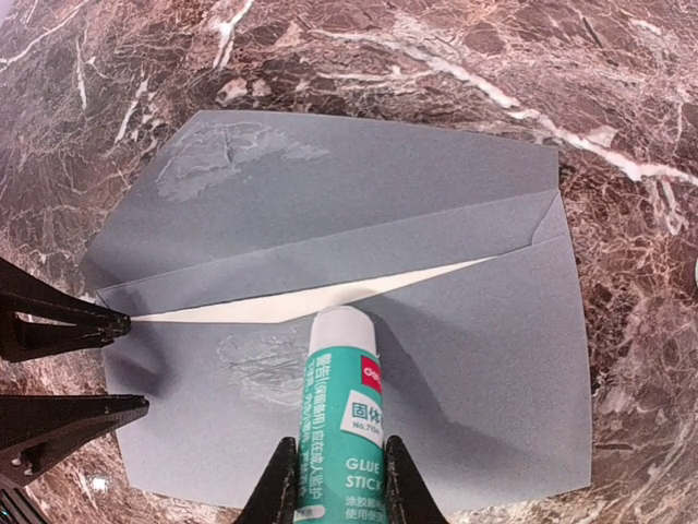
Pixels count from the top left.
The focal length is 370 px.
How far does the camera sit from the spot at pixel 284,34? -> approx. 14.9 cm
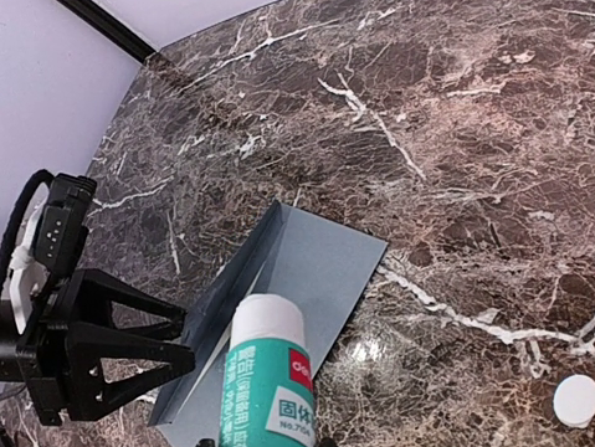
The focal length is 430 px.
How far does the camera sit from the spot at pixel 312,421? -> approx. 9.2 cm
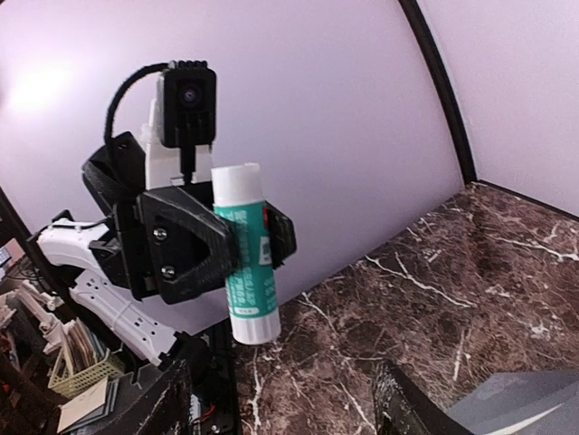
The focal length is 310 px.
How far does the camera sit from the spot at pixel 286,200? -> approx. 64.3 cm
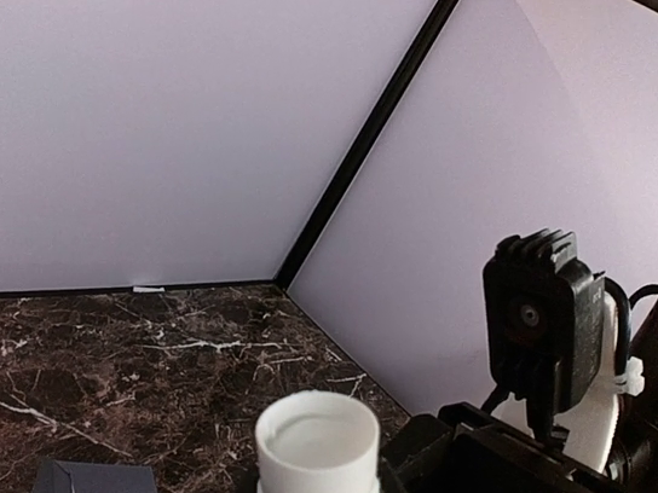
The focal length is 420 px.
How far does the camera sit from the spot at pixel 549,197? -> approx. 69.0 cm
